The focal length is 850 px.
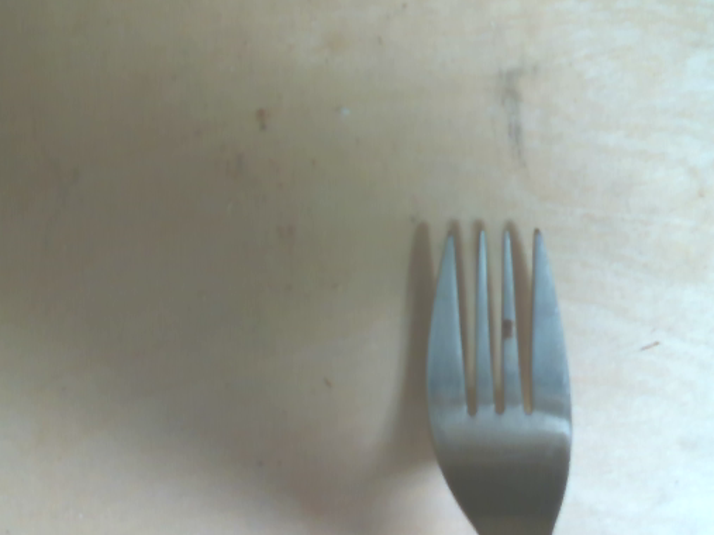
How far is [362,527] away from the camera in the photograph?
17.8 centimetres

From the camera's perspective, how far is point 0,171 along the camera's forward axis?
172 mm

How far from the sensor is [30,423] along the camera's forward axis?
0.18 m

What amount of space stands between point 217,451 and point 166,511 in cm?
1.6

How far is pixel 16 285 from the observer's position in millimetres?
174

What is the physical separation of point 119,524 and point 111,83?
0.09 metres

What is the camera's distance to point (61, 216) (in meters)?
0.17

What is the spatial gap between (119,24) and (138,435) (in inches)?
3.31

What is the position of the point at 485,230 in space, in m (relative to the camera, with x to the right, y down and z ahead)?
(0.026, -0.008, 0.174)

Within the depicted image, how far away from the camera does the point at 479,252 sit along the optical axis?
0.17 m

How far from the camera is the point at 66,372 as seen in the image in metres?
0.17

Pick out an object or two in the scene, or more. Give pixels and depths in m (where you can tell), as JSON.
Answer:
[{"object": "drawer", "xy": [157, 252], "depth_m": 0.174}, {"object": "fork", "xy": [502, 455]}]

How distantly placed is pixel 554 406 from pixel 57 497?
0.336 feet

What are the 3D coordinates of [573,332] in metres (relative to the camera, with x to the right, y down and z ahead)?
(0.044, 0.013, 0.176)

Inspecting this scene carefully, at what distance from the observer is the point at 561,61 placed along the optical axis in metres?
0.17
